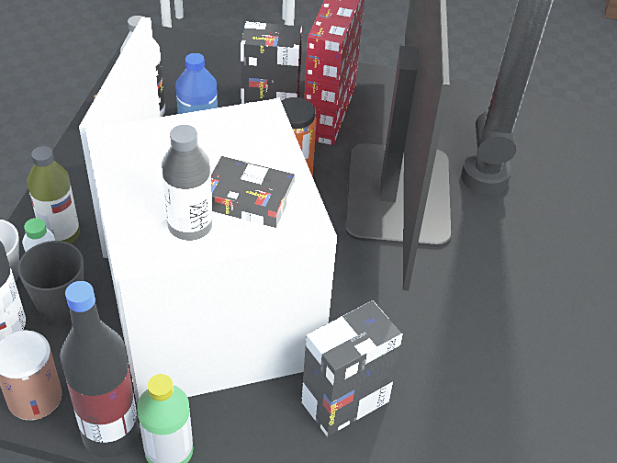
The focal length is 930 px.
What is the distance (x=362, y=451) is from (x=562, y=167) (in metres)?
0.662

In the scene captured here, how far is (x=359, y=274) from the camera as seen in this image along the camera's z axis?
1.435m

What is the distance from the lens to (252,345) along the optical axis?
1228 mm

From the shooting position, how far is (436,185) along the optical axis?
1.558m

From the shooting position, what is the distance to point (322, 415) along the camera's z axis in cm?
122.5

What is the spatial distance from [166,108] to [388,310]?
580 millimetres

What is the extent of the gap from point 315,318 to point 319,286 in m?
0.067

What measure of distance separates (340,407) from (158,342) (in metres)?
0.249

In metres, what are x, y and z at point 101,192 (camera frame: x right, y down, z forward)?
(-0.257, -0.048, 1.149)

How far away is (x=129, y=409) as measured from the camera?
1.161 metres

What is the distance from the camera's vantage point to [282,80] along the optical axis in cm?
157.0

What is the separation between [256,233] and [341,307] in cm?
31.7

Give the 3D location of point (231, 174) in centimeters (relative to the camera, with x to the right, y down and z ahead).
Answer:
(-9.4, -7.1, 114.2)

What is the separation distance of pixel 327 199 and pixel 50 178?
450 millimetres

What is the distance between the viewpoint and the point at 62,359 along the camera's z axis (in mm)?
1079

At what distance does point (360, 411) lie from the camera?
4.099 feet

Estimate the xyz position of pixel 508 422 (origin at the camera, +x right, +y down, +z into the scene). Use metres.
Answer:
(0.271, 0.258, 1.273)

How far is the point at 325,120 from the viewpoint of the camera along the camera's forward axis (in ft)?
5.217
